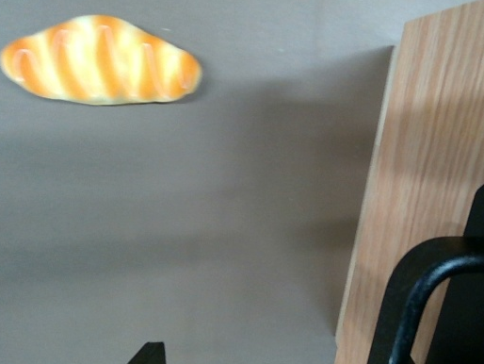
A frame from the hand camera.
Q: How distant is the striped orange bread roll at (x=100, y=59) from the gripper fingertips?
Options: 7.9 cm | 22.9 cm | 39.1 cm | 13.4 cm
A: 22.9 cm
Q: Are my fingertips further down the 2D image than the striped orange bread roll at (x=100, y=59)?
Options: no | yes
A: yes
